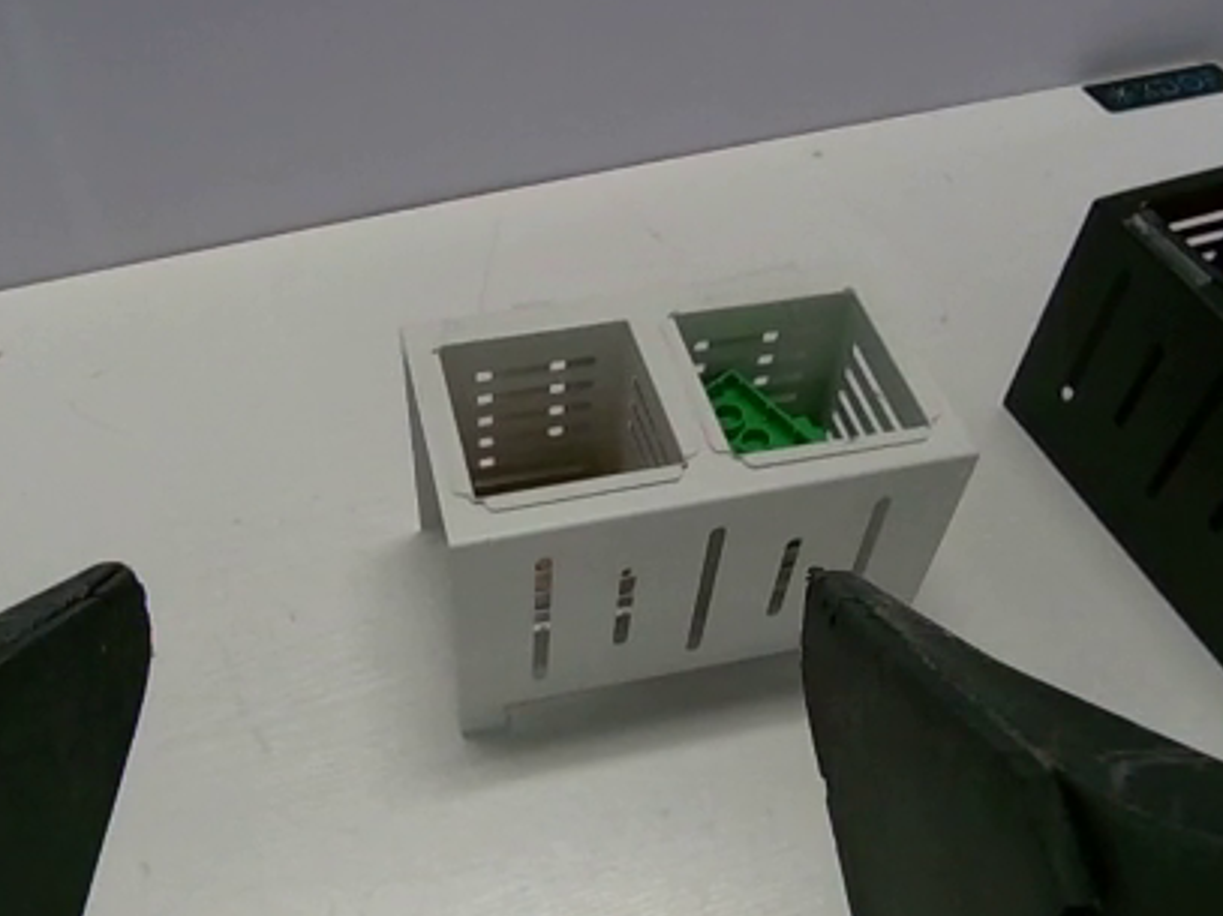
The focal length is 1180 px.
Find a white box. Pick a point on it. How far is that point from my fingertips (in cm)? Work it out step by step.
Where the fingertips would meet: at (469, 594), depth ≈ 14.9 cm
White box: at (626, 548), depth ≈ 40.6 cm
Forward = object depth − fingertip depth = 40.6 − 14.9 = 25.7 cm
Right of the fingertips ≈ 4.5 cm
Down from the fingertips ≈ 1.3 cm
Distance = √(forward² + right² + down²) = √(25.7² + 4.5² + 1.3²) = 26.1 cm
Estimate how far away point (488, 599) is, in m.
0.410
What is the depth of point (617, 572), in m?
0.415
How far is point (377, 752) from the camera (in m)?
0.477
